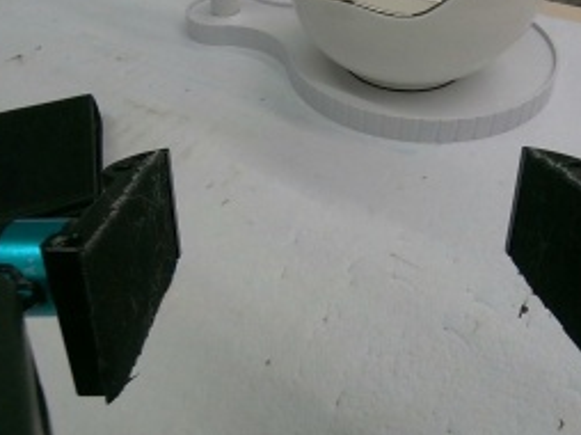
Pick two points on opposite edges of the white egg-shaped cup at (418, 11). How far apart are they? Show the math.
Physical span: about 11.5 cm
Opposite edges: (298, 11), (534, 11)
Apparent span = 534 - 298 = 236 px
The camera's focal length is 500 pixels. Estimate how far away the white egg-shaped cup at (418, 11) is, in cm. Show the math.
Distance from the camera = focal length * physical span / apparent span = 500 * 11.5 / 236 = 24.4 cm
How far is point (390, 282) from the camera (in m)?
0.205
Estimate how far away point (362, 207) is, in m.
0.236
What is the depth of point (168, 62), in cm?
33.9
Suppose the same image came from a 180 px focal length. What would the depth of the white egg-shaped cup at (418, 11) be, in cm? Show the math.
Distance from the camera = focal length * physical span / apparent span = 180 * 11.5 / 236 = 8.8 cm
